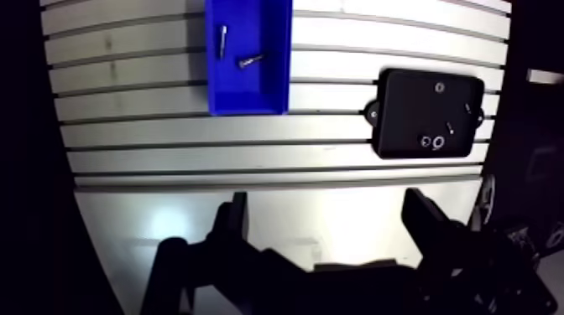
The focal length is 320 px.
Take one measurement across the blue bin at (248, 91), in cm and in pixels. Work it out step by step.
Real span ≈ 10.0 cm
Edges: (206, 57), (289, 57)
Span in the image = 289 - 206 = 83 px
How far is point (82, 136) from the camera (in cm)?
48.0
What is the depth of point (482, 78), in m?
0.469
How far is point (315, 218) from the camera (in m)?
0.568
